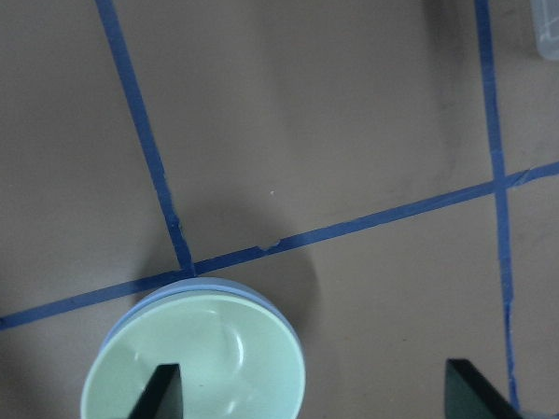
What's the camera depth reading for the spot at pixel (163, 184)? Answer in centimeters. Round it. Format: JSON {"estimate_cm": 30}
Work out whether the spot at pixel (148, 412) or the spot at pixel (211, 348) is the more distant one. Format: JSON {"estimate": "spot at pixel (211, 348)"}
checking depth order, the spot at pixel (519, 307) or the spot at pixel (69, 182) nearer the camera? Format: JSON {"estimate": "spot at pixel (69, 182)"}
Report the depth value at the spot at pixel (318, 100). Answer in centimeters. Round it. Format: JSON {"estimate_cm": 30}
